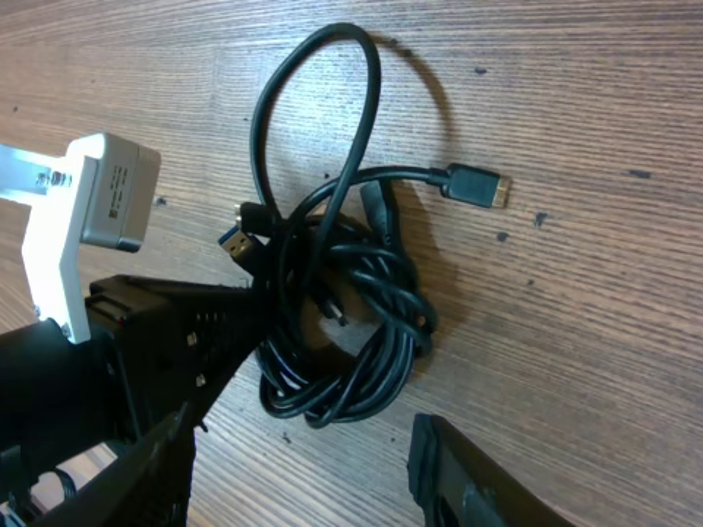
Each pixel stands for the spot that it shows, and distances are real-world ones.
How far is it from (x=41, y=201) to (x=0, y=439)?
85 mm

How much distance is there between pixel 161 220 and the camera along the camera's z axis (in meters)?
0.32

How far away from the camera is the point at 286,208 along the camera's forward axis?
265mm

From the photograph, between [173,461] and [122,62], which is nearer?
[173,461]

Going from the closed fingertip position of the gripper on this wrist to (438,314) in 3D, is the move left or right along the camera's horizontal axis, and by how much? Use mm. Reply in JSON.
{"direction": "right", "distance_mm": 49}

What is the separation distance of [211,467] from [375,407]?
0.16 metres

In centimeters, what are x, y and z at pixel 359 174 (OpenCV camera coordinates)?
(0.3, -4.2, 22.6)

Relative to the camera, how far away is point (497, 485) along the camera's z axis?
2.63 inches

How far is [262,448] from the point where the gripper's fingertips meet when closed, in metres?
0.22

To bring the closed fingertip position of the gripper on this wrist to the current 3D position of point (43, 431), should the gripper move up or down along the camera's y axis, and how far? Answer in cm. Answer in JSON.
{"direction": "down", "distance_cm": 2.5}

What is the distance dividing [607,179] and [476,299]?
0.07 metres

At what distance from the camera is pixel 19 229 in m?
0.42

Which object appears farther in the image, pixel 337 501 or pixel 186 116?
pixel 186 116

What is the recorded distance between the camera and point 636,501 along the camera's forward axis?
0.20m

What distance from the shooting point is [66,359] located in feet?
0.54

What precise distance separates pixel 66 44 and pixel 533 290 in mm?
376

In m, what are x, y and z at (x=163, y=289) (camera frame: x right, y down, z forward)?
(-0.084, 0.011, 0.204)

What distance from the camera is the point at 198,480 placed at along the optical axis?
0.33 meters

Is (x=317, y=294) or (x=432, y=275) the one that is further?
(x=317, y=294)

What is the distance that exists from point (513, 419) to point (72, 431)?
182mm

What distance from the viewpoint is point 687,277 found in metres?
0.18

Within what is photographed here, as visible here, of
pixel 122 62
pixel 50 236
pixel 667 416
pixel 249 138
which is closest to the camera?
pixel 50 236

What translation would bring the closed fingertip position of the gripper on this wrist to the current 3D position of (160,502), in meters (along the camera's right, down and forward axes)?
(-0.022, 0.004, -0.022)

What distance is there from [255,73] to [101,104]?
149 mm

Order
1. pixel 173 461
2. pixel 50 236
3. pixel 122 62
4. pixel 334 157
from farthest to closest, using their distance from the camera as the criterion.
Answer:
pixel 122 62 > pixel 334 157 > pixel 50 236 > pixel 173 461

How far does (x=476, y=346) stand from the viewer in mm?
222

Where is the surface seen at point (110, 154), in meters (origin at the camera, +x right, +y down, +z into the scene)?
(-0.087, -0.040, 0.164)
